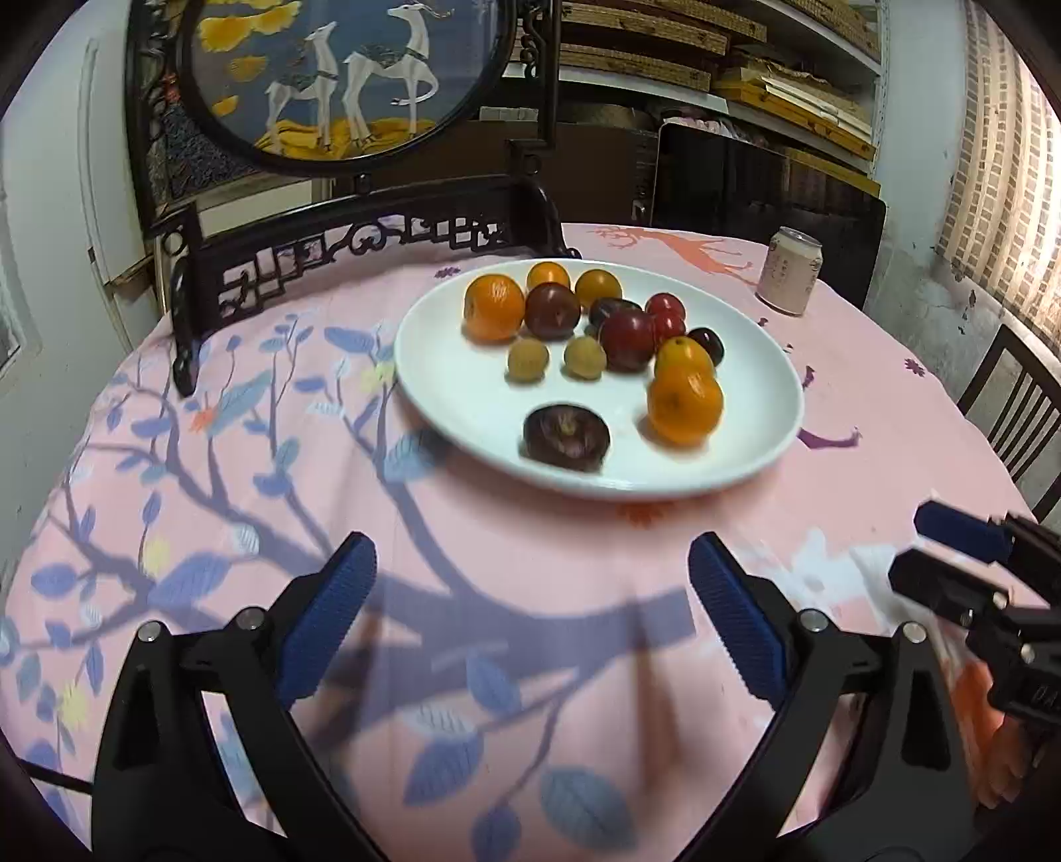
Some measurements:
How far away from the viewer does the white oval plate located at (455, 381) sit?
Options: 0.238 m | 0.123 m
0.238 m

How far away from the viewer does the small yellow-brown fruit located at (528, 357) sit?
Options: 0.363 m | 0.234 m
0.234 m

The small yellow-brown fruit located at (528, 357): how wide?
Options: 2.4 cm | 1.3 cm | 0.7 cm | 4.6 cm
2.4 cm

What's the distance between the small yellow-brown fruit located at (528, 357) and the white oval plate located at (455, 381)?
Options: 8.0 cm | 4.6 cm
4.6 cm

